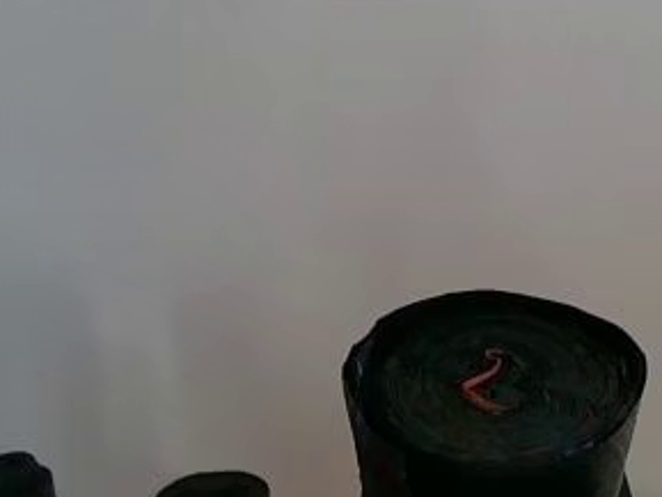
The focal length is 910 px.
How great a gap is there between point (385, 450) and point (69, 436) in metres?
0.515

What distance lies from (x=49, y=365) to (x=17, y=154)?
0.441 feet

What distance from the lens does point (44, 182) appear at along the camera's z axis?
553mm

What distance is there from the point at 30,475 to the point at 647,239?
0.296 meters

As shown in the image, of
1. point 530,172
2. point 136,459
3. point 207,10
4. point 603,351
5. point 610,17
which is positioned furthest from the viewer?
point 136,459

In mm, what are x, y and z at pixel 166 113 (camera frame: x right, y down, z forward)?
(-88, -74, 509)

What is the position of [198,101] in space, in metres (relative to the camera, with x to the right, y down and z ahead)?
(-0.070, -0.079, 0.499)

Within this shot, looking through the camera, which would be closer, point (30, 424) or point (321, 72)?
point (321, 72)

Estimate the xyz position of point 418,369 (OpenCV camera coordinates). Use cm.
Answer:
(1.4, 1.9, 14.1)

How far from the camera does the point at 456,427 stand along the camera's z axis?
0.130 meters

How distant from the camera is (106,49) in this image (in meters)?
0.510

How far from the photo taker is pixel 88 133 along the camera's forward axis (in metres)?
0.532

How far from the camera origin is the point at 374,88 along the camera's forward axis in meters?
0.457

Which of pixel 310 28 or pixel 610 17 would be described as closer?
pixel 610 17

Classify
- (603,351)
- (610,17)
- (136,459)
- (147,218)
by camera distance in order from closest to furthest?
(603,351)
(610,17)
(147,218)
(136,459)

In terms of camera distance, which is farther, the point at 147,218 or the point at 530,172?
the point at 147,218

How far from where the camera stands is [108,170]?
1.754ft

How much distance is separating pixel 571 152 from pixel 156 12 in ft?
0.757

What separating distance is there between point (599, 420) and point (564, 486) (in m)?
0.011

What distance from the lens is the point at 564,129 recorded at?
1.395 feet

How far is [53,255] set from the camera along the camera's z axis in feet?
1.864

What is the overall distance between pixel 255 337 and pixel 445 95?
18.4 cm

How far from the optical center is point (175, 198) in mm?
524
